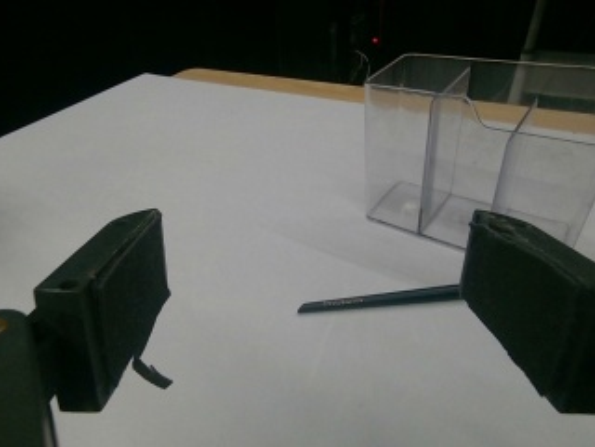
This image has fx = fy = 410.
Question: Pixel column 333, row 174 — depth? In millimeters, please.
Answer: 357 mm

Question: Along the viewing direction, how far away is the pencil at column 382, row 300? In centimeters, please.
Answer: 23.5 cm

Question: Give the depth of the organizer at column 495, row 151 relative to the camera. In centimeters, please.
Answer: 21.5 cm

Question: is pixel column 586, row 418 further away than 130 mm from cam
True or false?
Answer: true

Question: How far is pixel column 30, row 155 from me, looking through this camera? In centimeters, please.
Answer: 45.0 cm

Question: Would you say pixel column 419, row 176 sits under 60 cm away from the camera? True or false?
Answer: true

